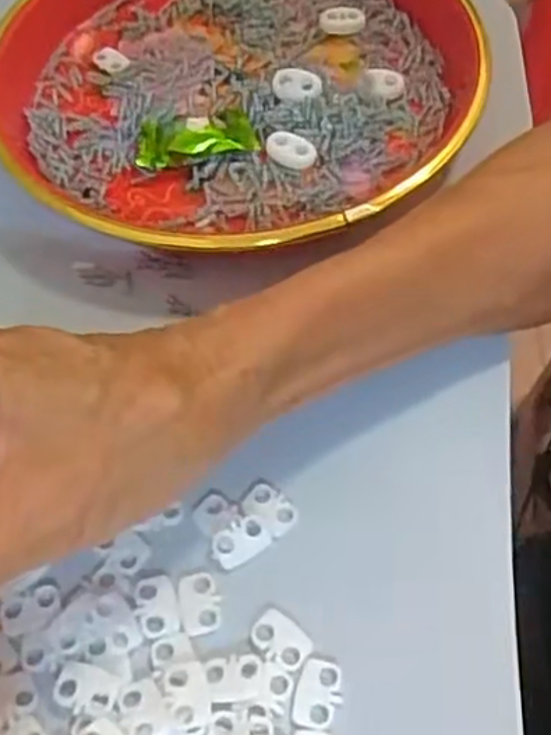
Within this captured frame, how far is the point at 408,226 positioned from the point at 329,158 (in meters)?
0.10

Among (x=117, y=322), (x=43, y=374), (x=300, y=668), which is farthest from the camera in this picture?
(x=117, y=322)

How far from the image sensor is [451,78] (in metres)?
0.38

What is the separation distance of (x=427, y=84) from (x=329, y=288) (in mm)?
175

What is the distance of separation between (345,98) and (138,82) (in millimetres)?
101

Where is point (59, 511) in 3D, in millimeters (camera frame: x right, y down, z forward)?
(-51, 33, 206)

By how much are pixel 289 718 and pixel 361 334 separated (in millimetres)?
112

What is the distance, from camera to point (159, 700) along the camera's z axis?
0.831ft

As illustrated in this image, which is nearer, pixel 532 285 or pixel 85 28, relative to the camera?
pixel 532 285

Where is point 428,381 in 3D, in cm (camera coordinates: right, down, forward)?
(5.6, 0.4, 31.0)

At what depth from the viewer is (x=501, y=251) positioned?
11.04 inches

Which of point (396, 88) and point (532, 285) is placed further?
point (396, 88)

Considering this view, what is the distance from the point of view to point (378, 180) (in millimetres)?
357

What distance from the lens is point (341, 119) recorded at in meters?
0.37

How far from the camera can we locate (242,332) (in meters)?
0.24

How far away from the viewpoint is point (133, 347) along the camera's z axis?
23.1 cm

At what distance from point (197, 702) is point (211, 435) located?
0.260 feet

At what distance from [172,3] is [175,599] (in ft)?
1.00

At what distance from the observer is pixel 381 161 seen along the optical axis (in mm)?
360

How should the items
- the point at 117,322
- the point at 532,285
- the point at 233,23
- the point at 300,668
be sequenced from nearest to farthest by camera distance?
the point at 300,668 → the point at 532,285 → the point at 117,322 → the point at 233,23

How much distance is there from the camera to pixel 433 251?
270mm

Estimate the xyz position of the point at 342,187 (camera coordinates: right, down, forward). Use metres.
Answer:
(0.028, -0.076, 0.354)

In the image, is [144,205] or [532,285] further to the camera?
[144,205]
